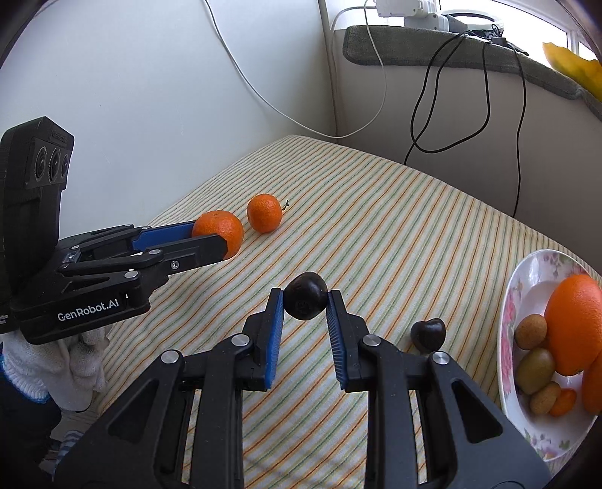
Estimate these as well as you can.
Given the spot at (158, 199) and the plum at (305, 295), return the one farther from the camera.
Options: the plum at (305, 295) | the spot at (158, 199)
the spot at (158, 199)

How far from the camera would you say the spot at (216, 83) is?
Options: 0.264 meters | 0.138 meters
0.264 meters

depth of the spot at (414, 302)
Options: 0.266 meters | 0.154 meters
0.154 meters

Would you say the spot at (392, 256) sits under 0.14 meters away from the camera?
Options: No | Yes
No

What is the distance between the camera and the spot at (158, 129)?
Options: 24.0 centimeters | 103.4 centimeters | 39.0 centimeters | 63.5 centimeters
24.0 centimeters

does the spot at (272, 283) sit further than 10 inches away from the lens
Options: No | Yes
No

